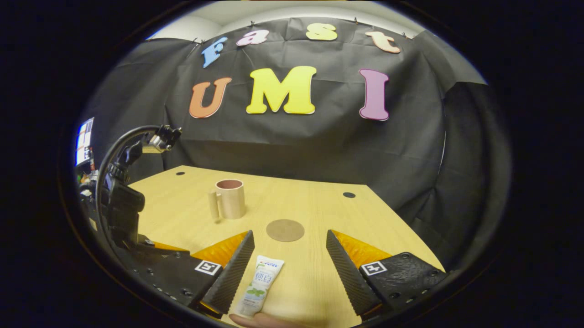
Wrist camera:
**Question:** Please tell me the depth of the spot at [329, 225] as seen from the camera. (in inches) Leave out the unit.
**Answer:** 14.3

**Question:** am i right that the spot at [182, 172] is further from camera than the spot at [319, 248]
True or false?
**Answer:** true

**Question:** Is the spot at [335, 260] nearer the camera than the spot at [299, 270] is? True or false?
**Answer:** true

